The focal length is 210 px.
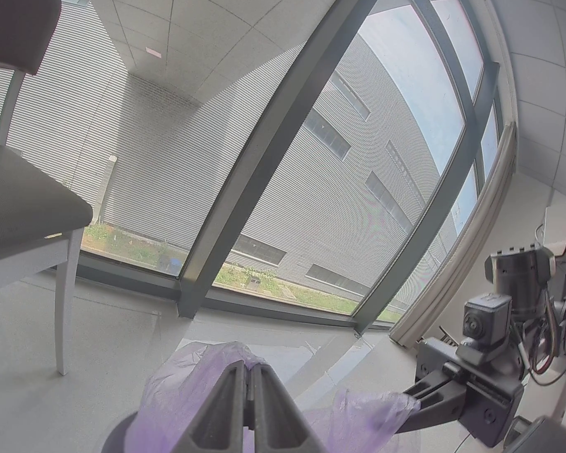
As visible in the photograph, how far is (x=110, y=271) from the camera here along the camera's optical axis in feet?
1.953

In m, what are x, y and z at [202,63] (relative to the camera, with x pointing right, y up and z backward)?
(-0.237, 0.541, -0.584)

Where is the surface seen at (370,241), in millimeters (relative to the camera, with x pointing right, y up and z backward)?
(547, -83, -1318)

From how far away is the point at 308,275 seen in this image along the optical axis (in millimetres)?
1174

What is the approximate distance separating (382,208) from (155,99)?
123.2cm

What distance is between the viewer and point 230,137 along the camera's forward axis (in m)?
0.724

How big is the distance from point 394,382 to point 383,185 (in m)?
1.215

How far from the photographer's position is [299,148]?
0.860m

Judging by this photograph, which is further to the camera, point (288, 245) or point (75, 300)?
point (288, 245)

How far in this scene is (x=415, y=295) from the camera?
2.062 m

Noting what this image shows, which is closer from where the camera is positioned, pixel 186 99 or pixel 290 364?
pixel 186 99

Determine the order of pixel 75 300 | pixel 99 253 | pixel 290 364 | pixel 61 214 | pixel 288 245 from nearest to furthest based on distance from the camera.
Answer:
pixel 61 214 < pixel 75 300 < pixel 99 253 < pixel 290 364 < pixel 288 245

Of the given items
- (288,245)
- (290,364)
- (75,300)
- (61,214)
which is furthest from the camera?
(288,245)

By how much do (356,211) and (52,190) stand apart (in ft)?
3.931

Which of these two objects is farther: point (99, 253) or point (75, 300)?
point (99, 253)

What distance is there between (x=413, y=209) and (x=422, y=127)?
54.1cm

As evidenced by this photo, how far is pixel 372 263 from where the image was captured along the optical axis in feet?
4.703

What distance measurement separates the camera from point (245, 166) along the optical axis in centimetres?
68.9

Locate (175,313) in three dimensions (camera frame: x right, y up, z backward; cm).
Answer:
(-40.0, -32.5, -69.8)

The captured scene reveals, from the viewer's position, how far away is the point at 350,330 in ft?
4.827

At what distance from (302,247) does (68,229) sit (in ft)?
3.150

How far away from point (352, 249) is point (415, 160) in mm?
685

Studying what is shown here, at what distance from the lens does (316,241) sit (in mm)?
1102
